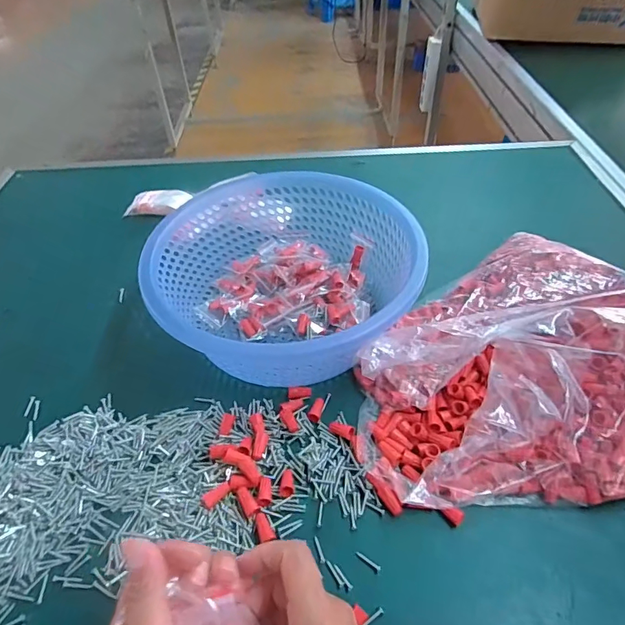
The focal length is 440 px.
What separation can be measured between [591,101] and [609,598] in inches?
48.35

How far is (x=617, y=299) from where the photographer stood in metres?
0.458

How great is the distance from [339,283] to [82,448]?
30.2cm

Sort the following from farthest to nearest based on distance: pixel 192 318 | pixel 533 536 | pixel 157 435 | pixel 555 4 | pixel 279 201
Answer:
pixel 555 4 > pixel 279 201 > pixel 192 318 > pixel 157 435 > pixel 533 536

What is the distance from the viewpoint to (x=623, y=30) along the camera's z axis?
1024 mm

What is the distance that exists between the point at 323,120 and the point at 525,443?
213.8 cm

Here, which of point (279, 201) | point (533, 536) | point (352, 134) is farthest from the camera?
point (352, 134)

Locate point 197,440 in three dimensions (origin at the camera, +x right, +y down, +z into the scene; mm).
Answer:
(-105, 117, 402)

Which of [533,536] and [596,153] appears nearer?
[533,536]

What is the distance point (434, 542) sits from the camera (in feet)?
1.125

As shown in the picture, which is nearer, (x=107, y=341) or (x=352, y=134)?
(x=107, y=341)

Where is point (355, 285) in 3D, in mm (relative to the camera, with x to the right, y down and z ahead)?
(49, -32, 509)

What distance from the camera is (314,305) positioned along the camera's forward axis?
1.642 feet

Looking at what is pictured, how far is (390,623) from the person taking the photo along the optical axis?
308 millimetres

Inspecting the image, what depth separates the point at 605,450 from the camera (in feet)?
1.171

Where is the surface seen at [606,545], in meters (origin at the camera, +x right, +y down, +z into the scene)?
(0.223, 0.177, 0.336)

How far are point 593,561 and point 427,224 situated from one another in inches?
20.46

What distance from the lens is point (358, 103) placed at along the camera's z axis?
241.5 centimetres

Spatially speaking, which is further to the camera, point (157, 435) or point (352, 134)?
point (352, 134)

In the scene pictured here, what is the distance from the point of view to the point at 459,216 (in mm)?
721

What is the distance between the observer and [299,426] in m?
0.406

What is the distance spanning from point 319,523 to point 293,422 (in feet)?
0.287

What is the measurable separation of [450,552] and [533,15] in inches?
50.58
